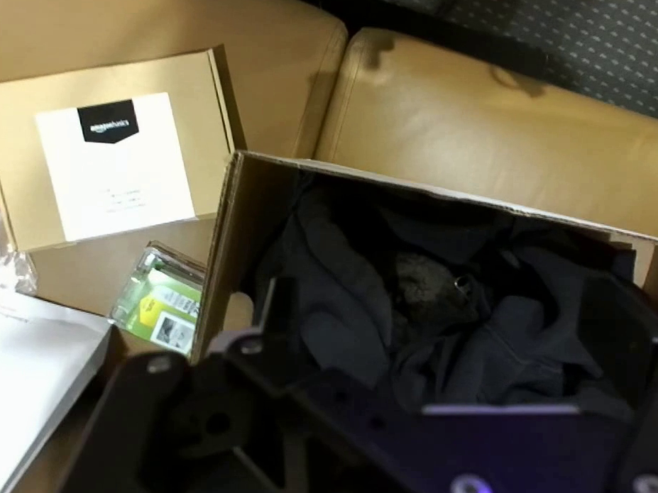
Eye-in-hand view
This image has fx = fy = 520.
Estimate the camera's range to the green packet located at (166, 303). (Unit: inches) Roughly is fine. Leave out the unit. 22
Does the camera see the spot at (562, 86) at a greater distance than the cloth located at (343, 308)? yes
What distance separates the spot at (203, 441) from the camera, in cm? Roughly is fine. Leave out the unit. 11
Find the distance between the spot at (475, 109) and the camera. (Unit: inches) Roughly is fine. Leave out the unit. 23
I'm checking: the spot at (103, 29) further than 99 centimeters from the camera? no
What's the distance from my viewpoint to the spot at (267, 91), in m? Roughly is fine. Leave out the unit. 0.58
